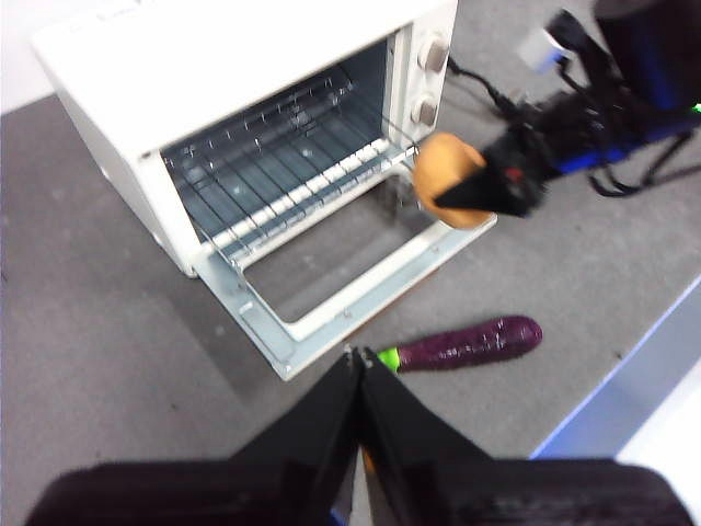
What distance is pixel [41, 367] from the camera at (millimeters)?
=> 491
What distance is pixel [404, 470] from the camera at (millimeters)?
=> 70
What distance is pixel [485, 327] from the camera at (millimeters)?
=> 476
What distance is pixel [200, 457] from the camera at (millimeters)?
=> 445
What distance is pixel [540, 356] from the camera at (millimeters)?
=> 497
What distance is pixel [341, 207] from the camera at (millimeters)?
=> 607
